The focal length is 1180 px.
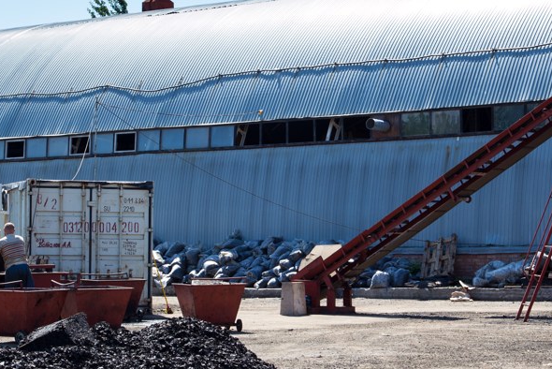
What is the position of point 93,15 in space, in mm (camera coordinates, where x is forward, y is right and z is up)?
(74844, -11445, 10566)

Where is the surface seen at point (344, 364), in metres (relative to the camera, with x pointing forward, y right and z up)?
(16.19, 0.95, -2.48)

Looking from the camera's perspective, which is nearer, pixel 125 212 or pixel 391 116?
pixel 125 212

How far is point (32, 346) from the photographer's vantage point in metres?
13.8

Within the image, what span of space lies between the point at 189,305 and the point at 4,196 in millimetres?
7126

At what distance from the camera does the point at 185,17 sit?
148 ft

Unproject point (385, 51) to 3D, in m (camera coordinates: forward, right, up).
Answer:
(36.54, 3.39, 4.08)

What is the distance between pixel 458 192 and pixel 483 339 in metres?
7.82

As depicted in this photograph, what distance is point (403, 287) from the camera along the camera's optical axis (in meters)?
32.1

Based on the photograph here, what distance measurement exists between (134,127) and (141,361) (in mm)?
28009

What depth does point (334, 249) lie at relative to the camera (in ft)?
92.2

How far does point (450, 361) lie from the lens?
53.6 feet

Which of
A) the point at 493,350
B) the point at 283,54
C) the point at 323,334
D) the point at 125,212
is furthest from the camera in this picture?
the point at 283,54

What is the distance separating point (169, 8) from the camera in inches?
1926

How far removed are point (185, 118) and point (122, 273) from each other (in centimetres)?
1427

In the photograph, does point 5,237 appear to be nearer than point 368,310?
Yes

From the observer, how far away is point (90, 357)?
43.5 ft

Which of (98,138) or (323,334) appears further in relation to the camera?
(98,138)

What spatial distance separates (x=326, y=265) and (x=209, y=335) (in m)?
12.8

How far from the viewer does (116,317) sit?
18.5 metres

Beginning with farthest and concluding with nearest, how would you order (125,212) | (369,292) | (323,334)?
(369,292) → (125,212) → (323,334)

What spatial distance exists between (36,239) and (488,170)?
10.1 metres

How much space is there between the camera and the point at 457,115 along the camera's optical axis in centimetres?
3382
